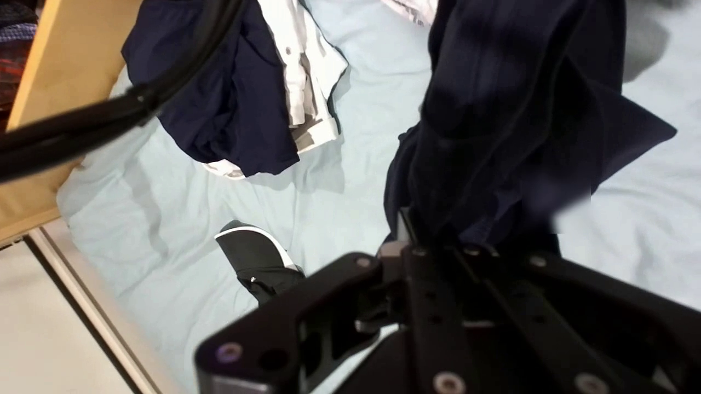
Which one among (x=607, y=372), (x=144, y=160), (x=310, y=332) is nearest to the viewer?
(x=607, y=372)

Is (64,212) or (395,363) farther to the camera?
(64,212)

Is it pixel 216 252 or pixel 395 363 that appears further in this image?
pixel 216 252

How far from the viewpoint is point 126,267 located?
40.36 inches

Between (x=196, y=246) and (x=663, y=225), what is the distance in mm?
756

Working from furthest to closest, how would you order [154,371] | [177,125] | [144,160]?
[154,371] → [144,160] → [177,125]

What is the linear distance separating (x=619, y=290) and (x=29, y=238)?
1870 millimetres

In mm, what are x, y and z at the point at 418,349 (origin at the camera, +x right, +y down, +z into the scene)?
(13, 29, 78)

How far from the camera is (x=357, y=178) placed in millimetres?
549

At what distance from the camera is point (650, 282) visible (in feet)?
1.368

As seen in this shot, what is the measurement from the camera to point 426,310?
3.64 inches

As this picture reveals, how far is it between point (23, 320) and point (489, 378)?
1.795 meters

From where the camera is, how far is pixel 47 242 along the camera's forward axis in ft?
4.870

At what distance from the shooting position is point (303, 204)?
2.031 ft

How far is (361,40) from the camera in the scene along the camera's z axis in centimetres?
46.6

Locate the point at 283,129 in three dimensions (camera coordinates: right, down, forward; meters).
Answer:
(-0.082, -0.081, 0.474)

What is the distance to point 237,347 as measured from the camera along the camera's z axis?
0.286 feet

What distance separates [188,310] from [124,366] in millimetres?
809

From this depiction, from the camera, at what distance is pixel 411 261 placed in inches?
4.81

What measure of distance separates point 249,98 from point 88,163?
0.612 metres

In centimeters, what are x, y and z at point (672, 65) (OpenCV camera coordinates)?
(25.9, -10.7, 32.6)

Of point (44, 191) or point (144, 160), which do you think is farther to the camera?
point (44, 191)

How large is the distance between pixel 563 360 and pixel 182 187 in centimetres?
78.0
